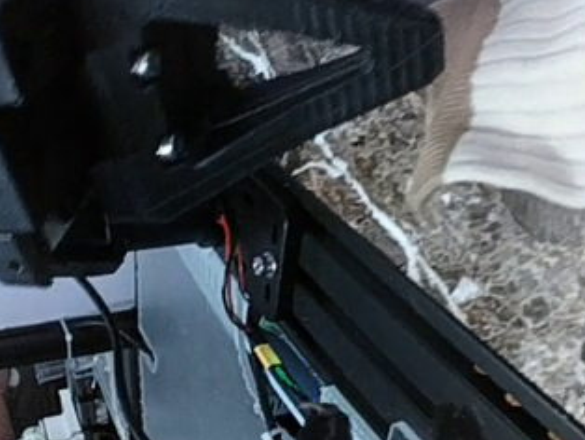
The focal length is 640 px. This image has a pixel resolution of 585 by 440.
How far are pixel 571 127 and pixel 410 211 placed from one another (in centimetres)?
9.2

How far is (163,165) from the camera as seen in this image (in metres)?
0.147

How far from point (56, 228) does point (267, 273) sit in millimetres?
195

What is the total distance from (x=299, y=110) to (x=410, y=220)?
0.346 feet

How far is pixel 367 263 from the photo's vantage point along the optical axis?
264mm

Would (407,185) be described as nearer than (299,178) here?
Yes

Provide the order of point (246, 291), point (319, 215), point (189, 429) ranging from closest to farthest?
1. point (319, 215)
2. point (246, 291)
3. point (189, 429)

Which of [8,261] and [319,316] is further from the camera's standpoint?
[319,316]

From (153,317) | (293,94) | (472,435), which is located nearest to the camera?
(472,435)

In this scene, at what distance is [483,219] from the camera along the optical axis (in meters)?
0.201

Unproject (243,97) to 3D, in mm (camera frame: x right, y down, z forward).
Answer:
(-12, -30, 156)

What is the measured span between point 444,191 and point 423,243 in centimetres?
2.4

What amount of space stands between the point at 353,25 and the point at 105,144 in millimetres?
63

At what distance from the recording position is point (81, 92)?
136mm

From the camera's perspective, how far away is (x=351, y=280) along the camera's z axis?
0.277 m

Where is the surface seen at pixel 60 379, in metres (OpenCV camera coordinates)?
(-0.473, 0.317, 1.210)

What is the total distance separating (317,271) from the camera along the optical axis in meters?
0.302

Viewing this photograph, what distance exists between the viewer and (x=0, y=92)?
4.44 inches

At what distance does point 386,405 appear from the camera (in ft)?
0.861

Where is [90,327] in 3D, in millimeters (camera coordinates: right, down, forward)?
(-210, 109, 634)

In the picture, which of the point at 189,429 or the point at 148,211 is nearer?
the point at 148,211

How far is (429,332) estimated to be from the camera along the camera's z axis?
0.235 meters

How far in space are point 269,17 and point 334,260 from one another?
17.1cm
